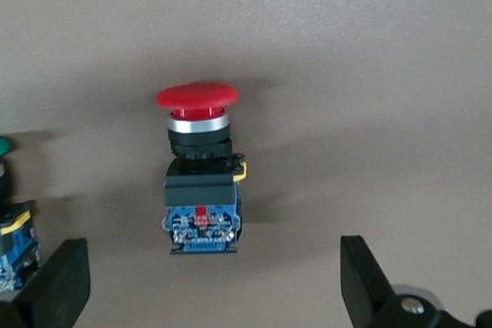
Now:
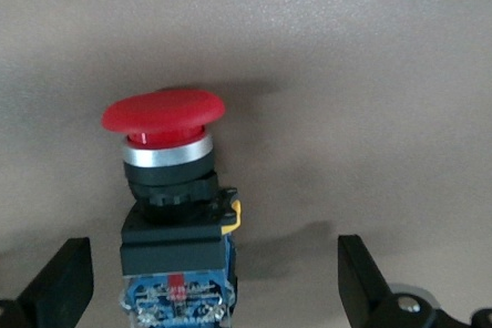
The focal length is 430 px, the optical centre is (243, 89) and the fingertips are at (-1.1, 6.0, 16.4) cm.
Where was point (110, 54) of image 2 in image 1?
[158, 56]
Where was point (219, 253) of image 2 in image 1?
[231, 194]
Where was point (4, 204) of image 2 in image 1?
[77, 160]
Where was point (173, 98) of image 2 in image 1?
[203, 87]
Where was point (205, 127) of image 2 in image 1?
[224, 108]
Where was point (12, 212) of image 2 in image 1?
[83, 166]
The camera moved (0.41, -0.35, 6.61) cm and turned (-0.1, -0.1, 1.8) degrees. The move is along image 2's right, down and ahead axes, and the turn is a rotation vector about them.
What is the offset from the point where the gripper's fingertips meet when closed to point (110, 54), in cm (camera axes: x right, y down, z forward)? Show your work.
In image 1: (158, 56)
Lens distortion: small
With the camera's turn undone = (158, 56) rotated by (0.1, 0.1, -1.8) degrees = (158, 58)
Disparity in x = 158 - 110 = 48 px
Pixels from centre = 158 - 243 = -85 px
Depth = (focal length * move right - pixels from centre * move ahead) / disparity = (430 * 0.41 - (-85) * 6.61) / 48 = (176.3 - (-561.85)) / 48 = 738.15 / 48 = 15.4 cm
Right of the camera = (x - centre x) * depth / focal length = (110 - 243) * 15.4 / 430 = -4.8 cm
Down from the camera = (y - centre y) * depth / focal length = (54 - 89) * 15.4 / 430 = -1.3 cm
From the fingertips = (right, down, depth) - fingertips = (-4.8, -1.3, 15.4) - (-1.1, 6.0, 16.4) = (-3.7, -7.3, -1.0) cm
Would the fingertips close on that exact spot? no
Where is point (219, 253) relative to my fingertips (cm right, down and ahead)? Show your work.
In image 1: (231, 194)
Lens distortion: small
With the camera's turn undone = (231, 194) rotated by (0.1, 0.1, -1.8) degrees = (235, 194)
Disparity in y = 194 - 253 = -59 px
Pixels from centre = 194 - 89 = 105 px
Depth = (focal length * move down - pixels from centre * move ahead) / disparity = (430 * (-0.35) - 105 * 6.61) / (-59) = (-150.5 - 694.05) / (-59) = -844.55 / (-59) = 14.3 cm
Right of the camera = (x - centre x) * depth / focal length = (219 - 243) * 14.3 / 430 = -0.8 cm
Down from the camera = (y - centre y) * depth / focal length = (253 - 89) * 14.3 / 430 = 5.5 cm
From the fingertips = (right, down, depth) - fingertips = (-0.8, 5.5, 14.3) - (-1.1, 6.0, 16.4) = (0.3, -0.5, -2.1) cm
Would the fingertips close on that exact spot? yes
